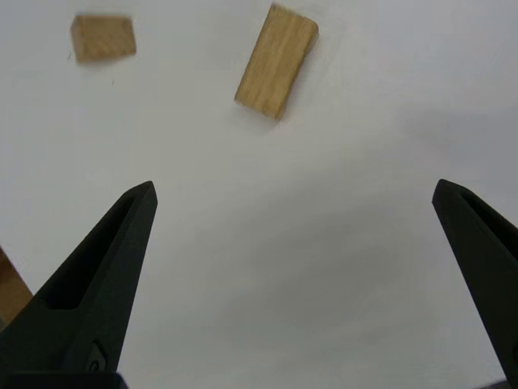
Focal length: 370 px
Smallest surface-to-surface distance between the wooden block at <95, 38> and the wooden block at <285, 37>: 8.7 centimeters
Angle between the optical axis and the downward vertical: 15°
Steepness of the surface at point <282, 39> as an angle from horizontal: 1°
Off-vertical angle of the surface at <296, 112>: 90°
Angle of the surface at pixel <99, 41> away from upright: 46°
